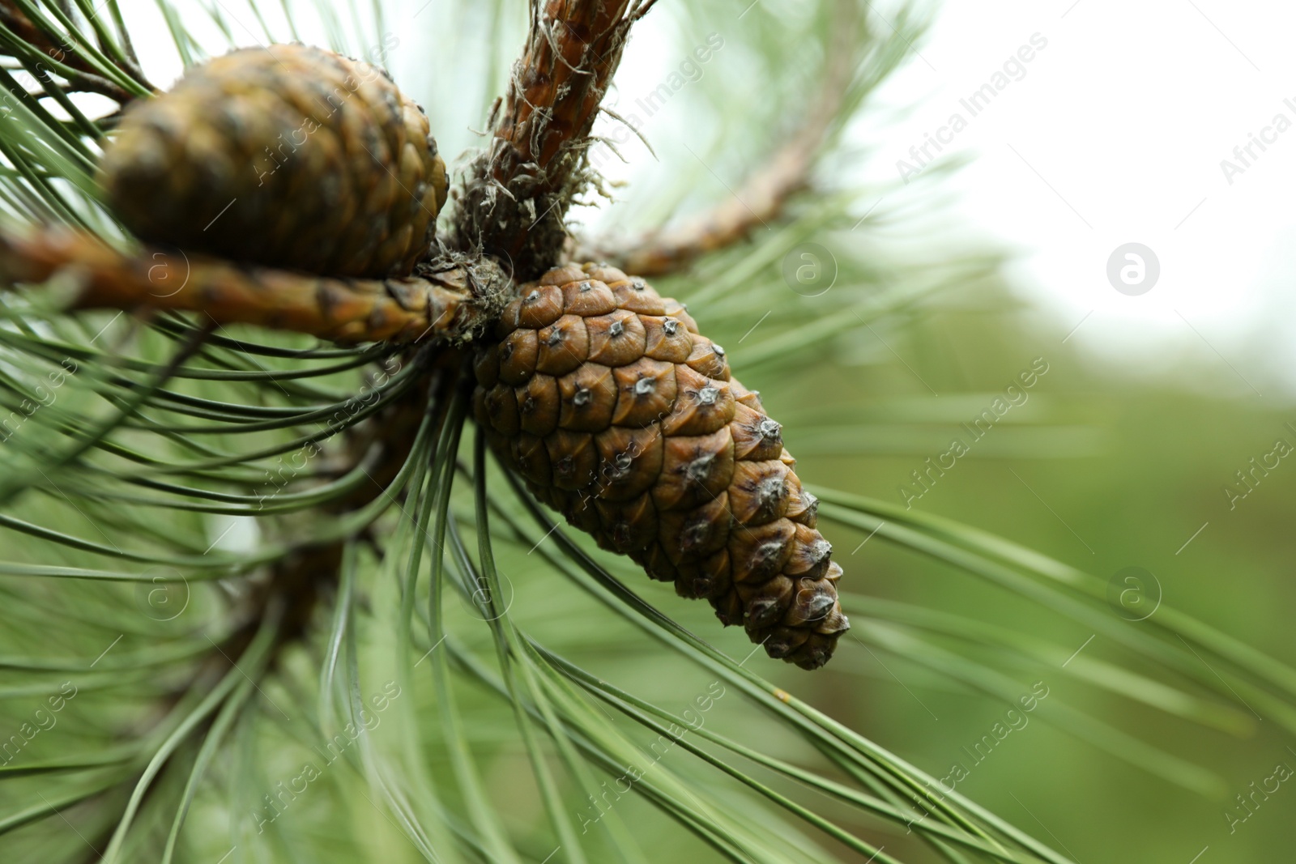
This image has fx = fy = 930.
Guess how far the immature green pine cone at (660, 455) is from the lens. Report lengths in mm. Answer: Around 110 millimeters
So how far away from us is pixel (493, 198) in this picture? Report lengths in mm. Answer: Around 116 millimeters
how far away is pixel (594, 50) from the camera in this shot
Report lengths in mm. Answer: Around 110 millimeters
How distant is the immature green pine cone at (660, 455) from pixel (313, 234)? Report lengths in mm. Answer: Around 45 millimeters
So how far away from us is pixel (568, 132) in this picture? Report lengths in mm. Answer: Around 115 millimeters
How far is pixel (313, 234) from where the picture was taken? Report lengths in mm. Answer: Around 89 millimeters
